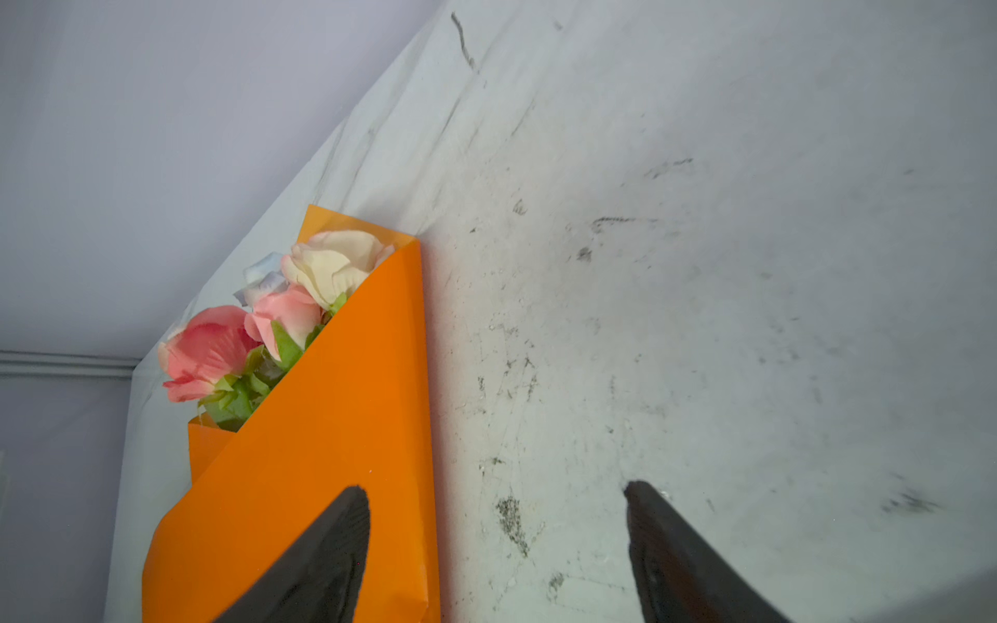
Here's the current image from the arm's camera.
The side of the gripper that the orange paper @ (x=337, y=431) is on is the left.
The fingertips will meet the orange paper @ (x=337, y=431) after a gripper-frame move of 10.0 cm to the left, 8.8 cm down and 10.9 cm forward.
